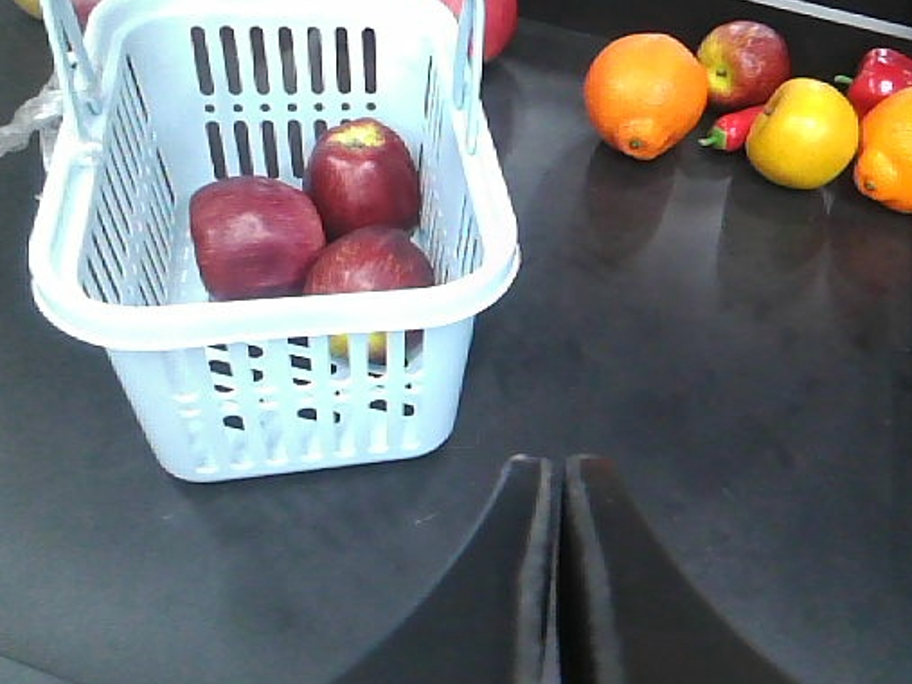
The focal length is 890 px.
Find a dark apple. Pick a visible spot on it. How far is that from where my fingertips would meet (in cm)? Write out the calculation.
Where the fingertips would meet: at (560, 529), depth ≈ 12.0 cm
Dark apple: at (364, 184), depth ≈ 52.8 cm
Forward = object depth − fingertip depth = 52.8 − 12.0 = 40.8 cm
Right of the fingertips ≈ -11.6 cm
Down from the fingertips ≈ -10.2 cm
Total distance = √(forward² + right² + down²) = √(40.8² + (-11.6)² + (-10.2)²) = 43.6 cm
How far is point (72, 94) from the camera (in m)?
0.401
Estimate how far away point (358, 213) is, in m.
0.532
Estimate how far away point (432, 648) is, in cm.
7.4
